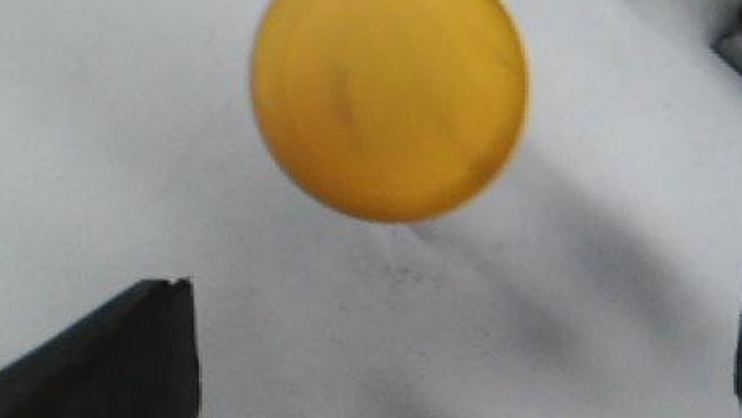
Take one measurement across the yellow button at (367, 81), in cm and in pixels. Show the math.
True size ≈ 3.8 cm
Edges: (251, 81), (527, 81)
Size in pixels = 527 - 251 = 276 px
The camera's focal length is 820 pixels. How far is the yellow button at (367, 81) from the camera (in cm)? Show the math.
Distance from the camera = focal length * true size / size in pixels = 820 * 3.8 / 276 = 11.3 cm
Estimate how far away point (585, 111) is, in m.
0.19
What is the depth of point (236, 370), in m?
0.18
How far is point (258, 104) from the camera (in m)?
0.11
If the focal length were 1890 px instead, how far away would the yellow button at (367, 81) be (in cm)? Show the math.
Distance from the camera = focal length * true size / size in pixels = 1890 * 3.8 / 276 = 26.0 cm
